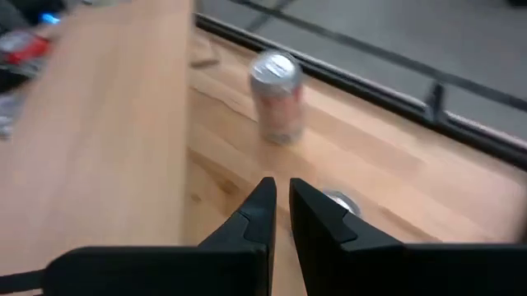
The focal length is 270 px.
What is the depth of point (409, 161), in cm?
34.0
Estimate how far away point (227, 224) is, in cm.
6.8
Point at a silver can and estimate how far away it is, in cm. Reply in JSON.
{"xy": [278, 86], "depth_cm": 29.4}
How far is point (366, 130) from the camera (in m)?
0.37
